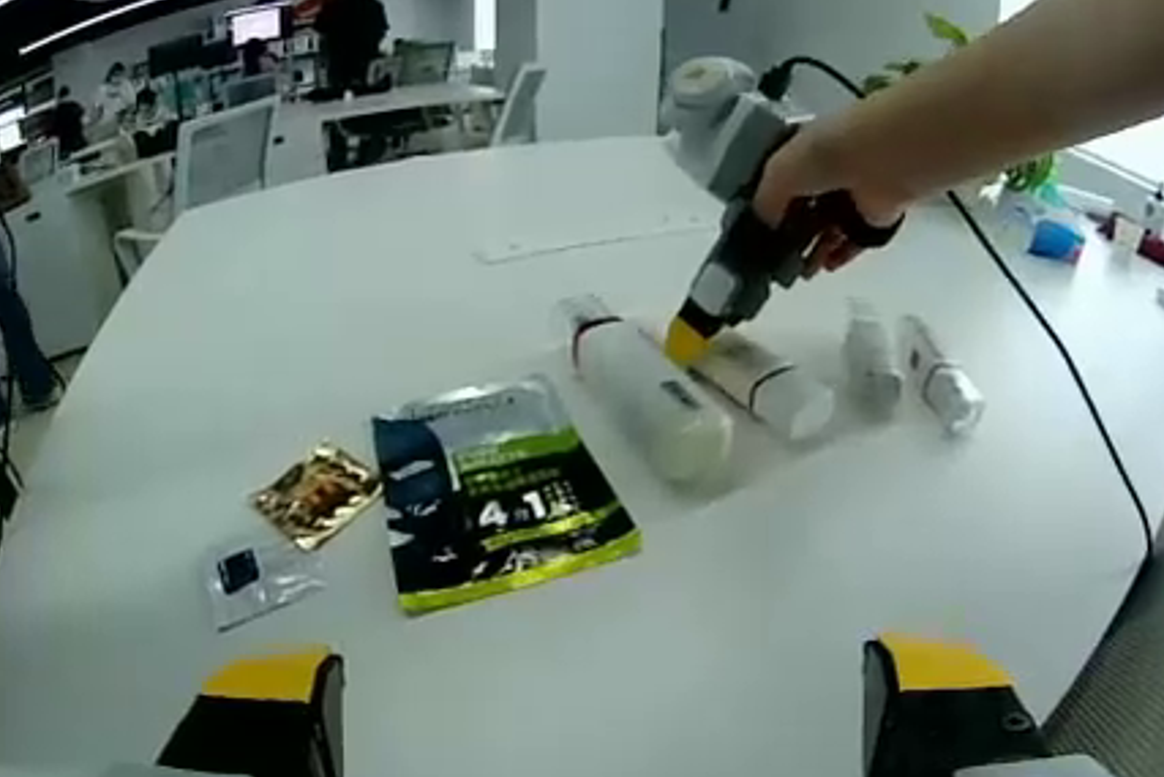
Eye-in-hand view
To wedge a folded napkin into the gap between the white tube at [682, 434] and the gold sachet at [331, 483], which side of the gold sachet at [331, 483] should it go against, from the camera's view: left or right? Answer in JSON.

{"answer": "right"}

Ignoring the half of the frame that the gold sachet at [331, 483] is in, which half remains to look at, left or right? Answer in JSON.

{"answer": "right"}

